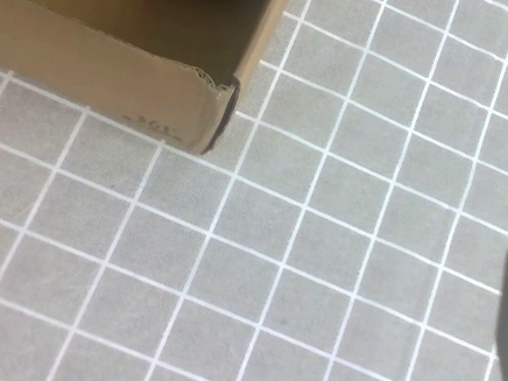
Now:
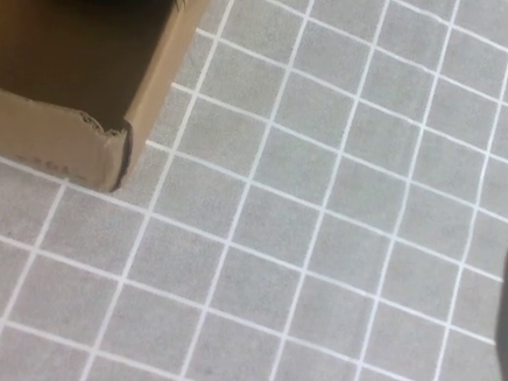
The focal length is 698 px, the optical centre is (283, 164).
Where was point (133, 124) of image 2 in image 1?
[241, 80]
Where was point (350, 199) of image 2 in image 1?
[419, 174]
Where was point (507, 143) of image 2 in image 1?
out of view
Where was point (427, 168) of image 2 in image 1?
[493, 149]
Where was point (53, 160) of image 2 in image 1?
[157, 119]
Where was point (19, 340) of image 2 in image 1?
[118, 281]
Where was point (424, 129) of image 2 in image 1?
[492, 113]
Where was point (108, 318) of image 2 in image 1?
[196, 267]
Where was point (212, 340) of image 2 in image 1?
[288, 294]
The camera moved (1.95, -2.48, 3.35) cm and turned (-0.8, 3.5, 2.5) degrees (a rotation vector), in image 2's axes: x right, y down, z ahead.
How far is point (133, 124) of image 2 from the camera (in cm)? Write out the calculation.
Match in image 1: (241, 80)
Lens distortion: small
With the camera's turn undone = (241, 80) rotated by (0.8, -3.5, -2.5) degrees = (194, 72)
Disparity in x = 194 - 133 = 61 px
Pixels from centre = 194 - 283 = -89 px
Depth = (focal length × move right - pixels from centre × move ahead) / disparity = (698 × 1.95 - (-89) × 3.35) / 61 = (1361.1 - (-298.15)) / 61 = 1659.25 / 61 = 27.2 cm
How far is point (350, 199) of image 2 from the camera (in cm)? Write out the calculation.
Match in image 1: (419, 174)
Lens distortion: small
With the camera's turn undone = (419, 174) rotated by (0.8, -3.5, -2.5) degrees = (375, 159)
Disparity in y = 159 - 199 = -40 px
Pixels from centre = 159 - 164 = -5 px
Depth = (focal length × move down - pixels from centre × move ahead) / disparity = (698 × (-2.48) - (-5) × 3.35) / (-40) = (-1731.04 - (-16.75)) / (-40) = -1714.29 / (-40) = 42.9 cm
